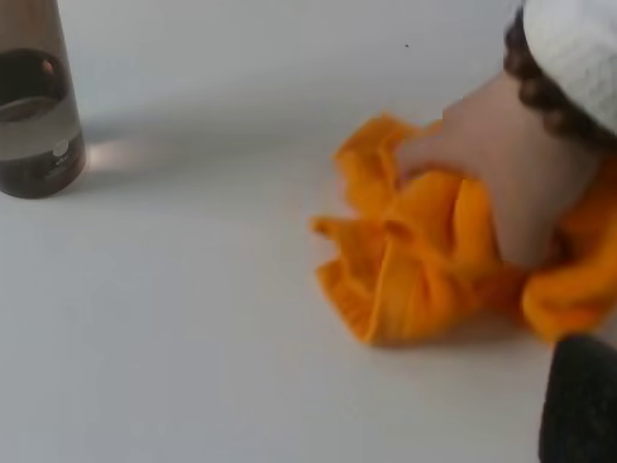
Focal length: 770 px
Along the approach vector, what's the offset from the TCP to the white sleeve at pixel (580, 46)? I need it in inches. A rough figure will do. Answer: It's 7 in.
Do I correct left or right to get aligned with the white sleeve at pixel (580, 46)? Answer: Confirmed: right.
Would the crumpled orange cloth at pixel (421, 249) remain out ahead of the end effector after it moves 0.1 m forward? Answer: yes
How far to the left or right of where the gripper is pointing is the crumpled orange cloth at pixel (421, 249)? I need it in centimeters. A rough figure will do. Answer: From here, 10 cm right.
